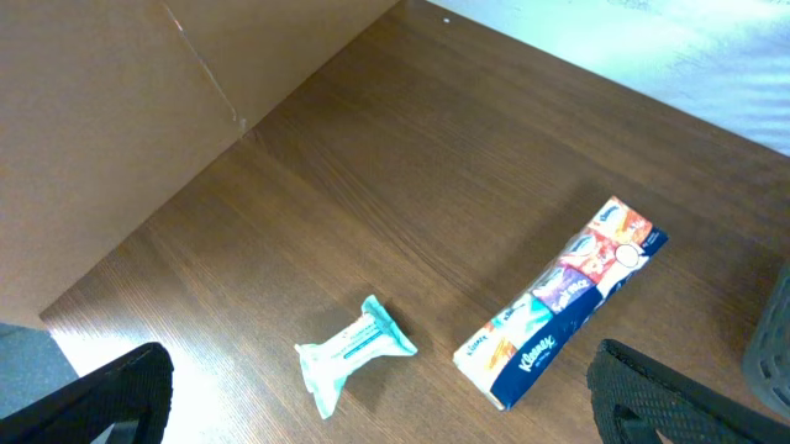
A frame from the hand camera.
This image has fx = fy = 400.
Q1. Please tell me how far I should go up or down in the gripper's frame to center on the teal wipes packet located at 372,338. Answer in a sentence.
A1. The up/down move of the end effector in its own frame that lines it up with the teal wipes packet located at 372,338 is 23.4 cm down.

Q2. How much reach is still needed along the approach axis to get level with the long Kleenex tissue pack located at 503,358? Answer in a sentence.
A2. The approach depth from the fingertips to the long Kleenex tissue pack located at 503,358 is about 23.1 cm.

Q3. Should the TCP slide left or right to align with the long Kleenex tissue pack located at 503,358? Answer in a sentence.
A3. In the photo, the long Kleenex tissue pack located at 503,358 is found to the right of the gripper.

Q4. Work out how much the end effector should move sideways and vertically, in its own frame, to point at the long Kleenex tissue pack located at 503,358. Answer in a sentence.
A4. The sideways and vertical offset from the gripper's axis to the long Kleenex tissue pack located at 503,358 is 10.8 cm right and 22.7 cm down.

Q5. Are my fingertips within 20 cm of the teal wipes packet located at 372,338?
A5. no

